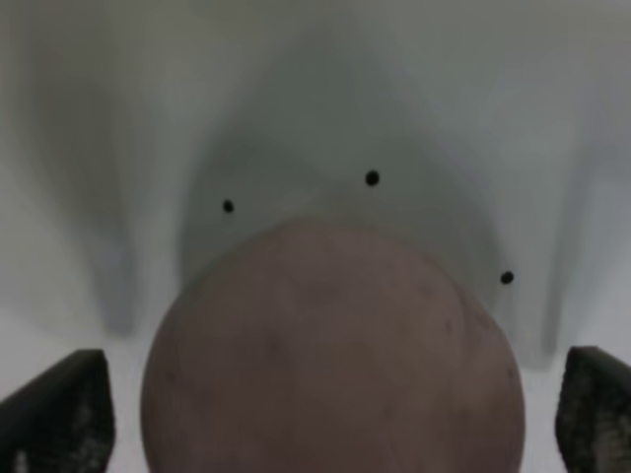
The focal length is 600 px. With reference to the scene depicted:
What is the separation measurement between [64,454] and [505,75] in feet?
0.299

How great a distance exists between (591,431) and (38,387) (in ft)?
0.296

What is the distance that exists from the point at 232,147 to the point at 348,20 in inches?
1.09

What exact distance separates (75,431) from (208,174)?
0.047m

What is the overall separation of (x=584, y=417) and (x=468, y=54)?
6.5 centimetres

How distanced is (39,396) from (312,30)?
0.227 feet

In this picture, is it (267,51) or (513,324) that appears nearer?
(267,51)

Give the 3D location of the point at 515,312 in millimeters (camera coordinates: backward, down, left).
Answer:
(-116, 14, -38)

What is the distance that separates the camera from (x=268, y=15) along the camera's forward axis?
0.091 metres

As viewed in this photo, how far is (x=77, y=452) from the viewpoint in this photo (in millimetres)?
99

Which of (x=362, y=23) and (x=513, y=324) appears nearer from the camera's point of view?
(x=362, y=23)

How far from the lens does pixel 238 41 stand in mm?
93

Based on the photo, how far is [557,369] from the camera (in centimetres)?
12.0

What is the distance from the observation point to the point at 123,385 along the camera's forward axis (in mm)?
127

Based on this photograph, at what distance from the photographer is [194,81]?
95mm

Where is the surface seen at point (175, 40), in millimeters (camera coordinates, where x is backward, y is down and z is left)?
(-92, -30, 22)

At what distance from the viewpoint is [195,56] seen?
0.093 meters

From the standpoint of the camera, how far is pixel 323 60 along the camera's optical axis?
0.094 metres

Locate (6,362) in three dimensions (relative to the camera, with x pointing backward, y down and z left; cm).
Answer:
(-12.0, 2.5, 6.2)

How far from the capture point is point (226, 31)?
92 mm
